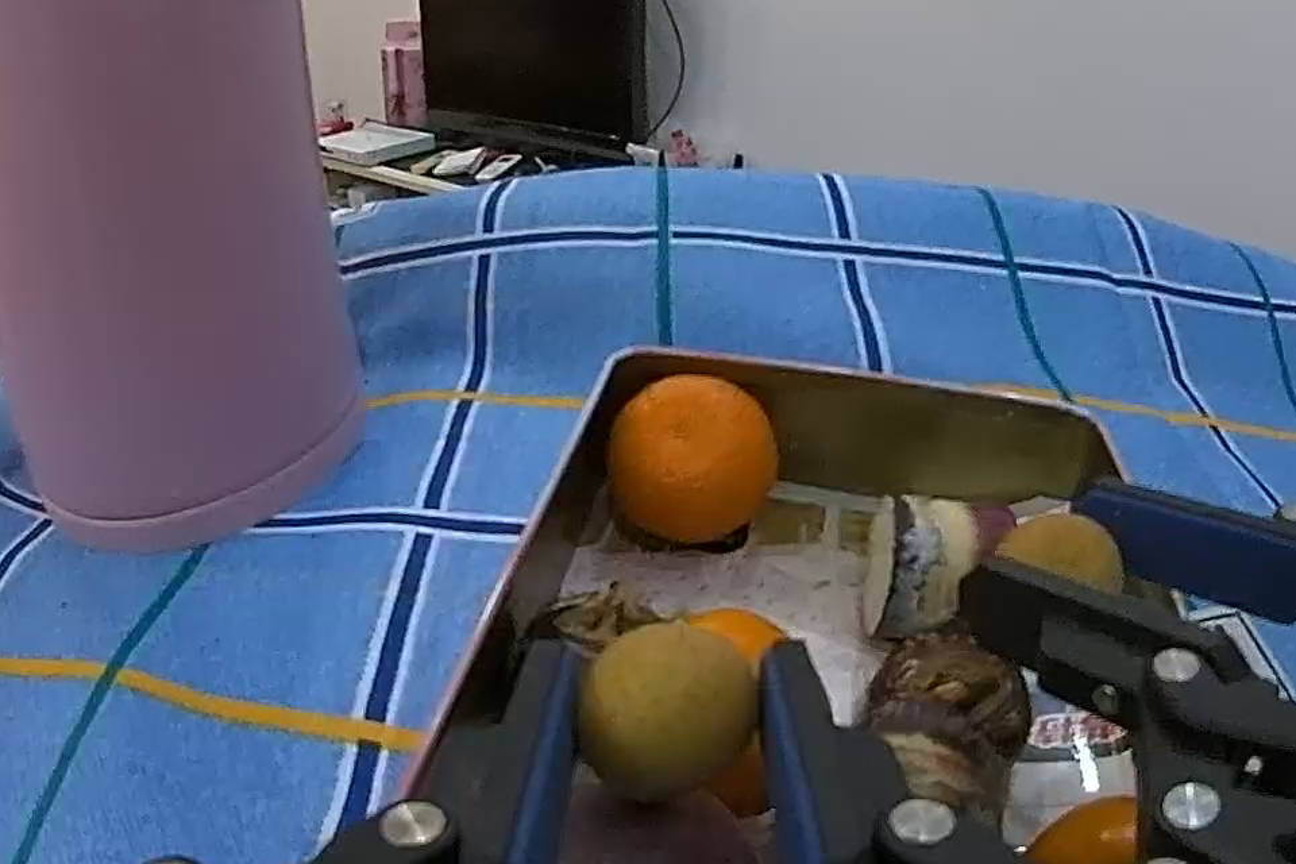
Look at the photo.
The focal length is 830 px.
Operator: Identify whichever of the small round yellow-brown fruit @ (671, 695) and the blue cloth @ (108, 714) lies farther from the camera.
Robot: blue cloth
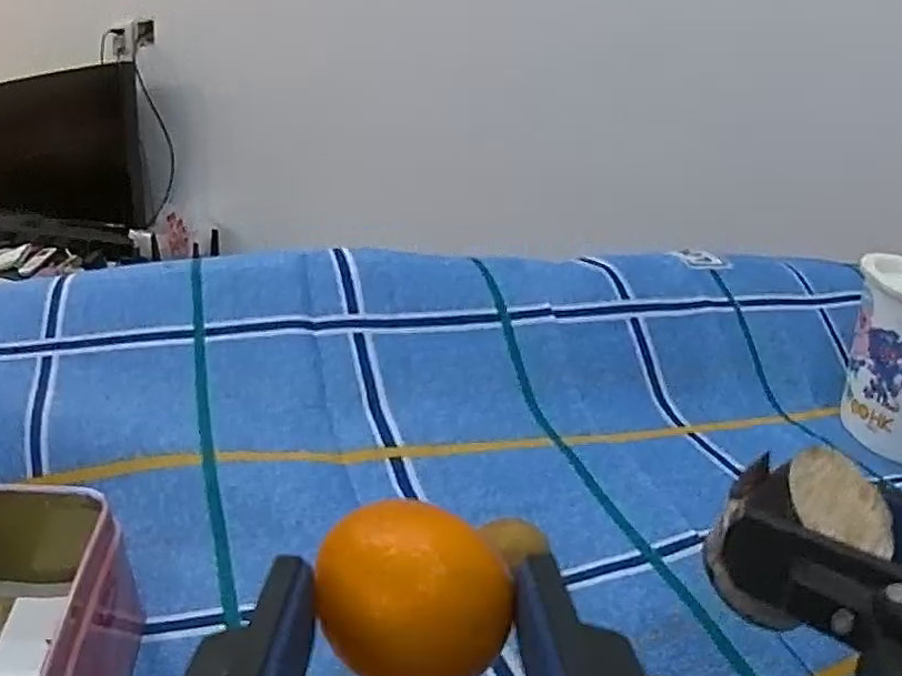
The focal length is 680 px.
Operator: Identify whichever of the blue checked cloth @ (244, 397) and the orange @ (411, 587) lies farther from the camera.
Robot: blue checked cloth
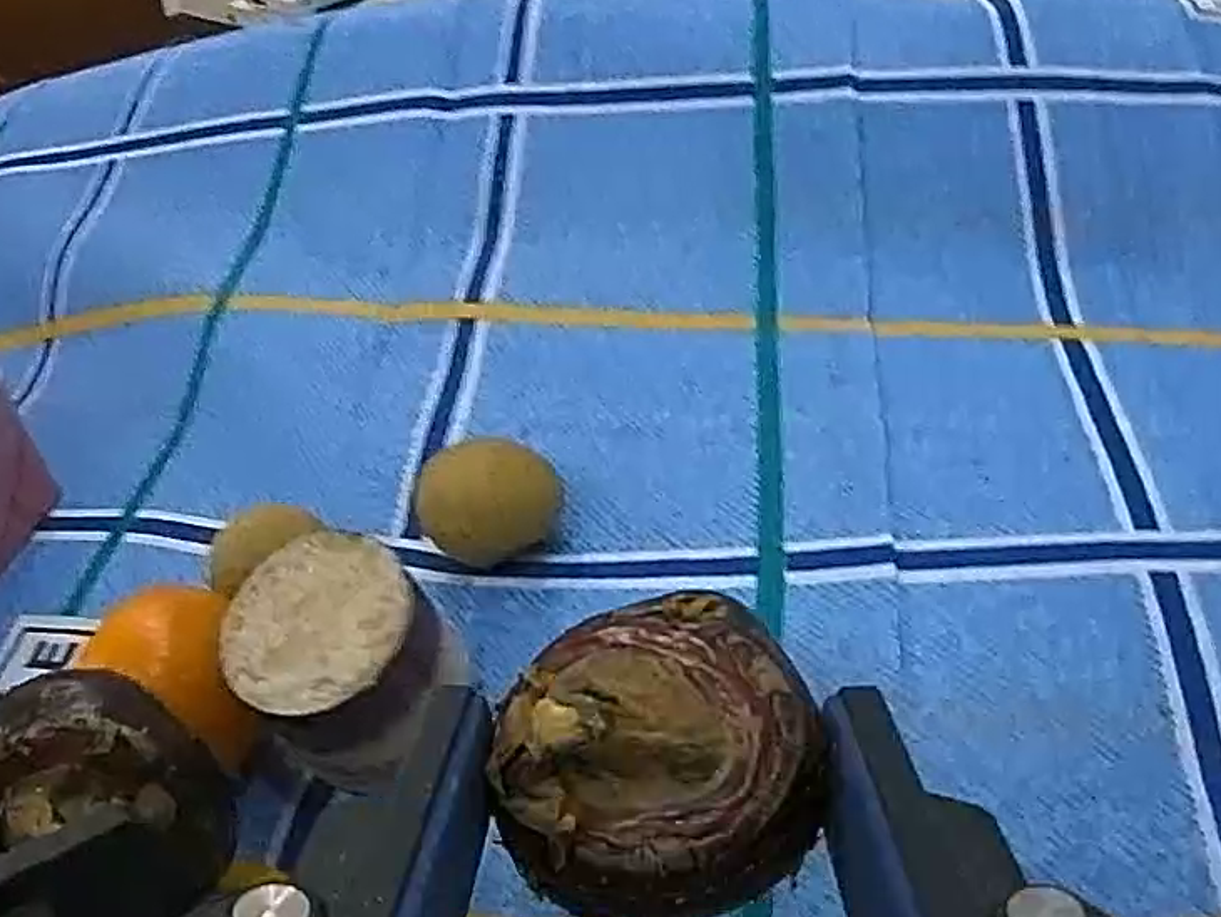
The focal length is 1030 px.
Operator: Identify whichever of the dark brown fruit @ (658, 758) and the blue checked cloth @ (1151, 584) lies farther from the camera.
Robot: blue checked cloth
